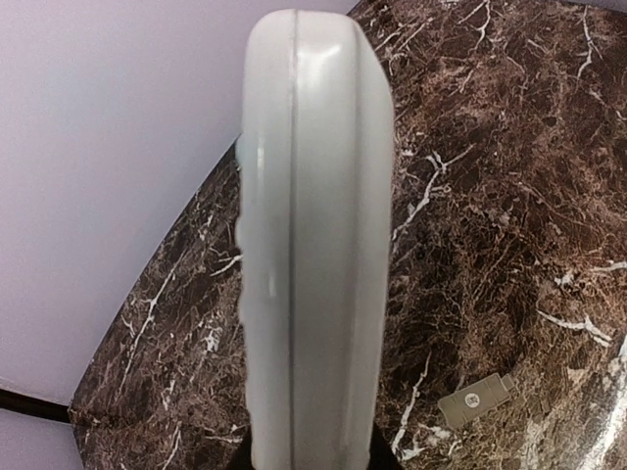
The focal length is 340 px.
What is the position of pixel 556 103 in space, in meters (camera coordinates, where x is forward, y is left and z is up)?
(0.281, -0.281, 0.148)

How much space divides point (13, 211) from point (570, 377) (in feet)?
2.33

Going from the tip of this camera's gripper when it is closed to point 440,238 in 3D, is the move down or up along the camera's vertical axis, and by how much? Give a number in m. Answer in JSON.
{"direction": "up", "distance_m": 0.052}

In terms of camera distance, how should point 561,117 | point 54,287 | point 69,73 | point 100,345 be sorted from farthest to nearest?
point 100,345 > point 54,287 > point 69,73 > point 561,117

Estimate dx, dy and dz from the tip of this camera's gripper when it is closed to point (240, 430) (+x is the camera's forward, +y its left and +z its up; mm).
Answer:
(219, 71, -152)

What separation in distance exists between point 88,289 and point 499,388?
0.63 m

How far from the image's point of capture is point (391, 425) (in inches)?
9.59

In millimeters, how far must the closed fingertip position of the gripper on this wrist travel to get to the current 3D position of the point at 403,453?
198

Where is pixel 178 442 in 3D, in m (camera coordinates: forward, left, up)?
(0.071, 0.033, -0.053)

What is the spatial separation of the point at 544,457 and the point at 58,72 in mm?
711

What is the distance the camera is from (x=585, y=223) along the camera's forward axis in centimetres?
22.4

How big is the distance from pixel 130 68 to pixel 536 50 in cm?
59.3

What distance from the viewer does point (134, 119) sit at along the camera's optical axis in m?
0.48

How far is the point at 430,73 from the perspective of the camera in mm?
401

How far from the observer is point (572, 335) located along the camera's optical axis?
197 mm

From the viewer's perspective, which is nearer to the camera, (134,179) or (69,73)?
(69,73)

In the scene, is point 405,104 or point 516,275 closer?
point 516,275

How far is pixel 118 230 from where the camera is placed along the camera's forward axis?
52.5cm

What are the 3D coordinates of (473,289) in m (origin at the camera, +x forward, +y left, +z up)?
(0.261, -0.144, -0.045)

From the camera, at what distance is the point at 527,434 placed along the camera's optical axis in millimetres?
183

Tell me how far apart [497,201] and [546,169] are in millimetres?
64

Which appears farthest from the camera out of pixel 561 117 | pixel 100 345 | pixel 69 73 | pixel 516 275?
pixel 100 345

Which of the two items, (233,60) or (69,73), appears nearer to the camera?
(69,73)

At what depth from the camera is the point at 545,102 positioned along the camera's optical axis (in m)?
0.29

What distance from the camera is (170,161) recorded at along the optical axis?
0.55 metres

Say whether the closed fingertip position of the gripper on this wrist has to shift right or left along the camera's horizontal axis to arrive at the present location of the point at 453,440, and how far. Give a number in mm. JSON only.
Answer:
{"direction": "right", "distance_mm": 34}

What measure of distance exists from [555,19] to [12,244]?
91.3cm
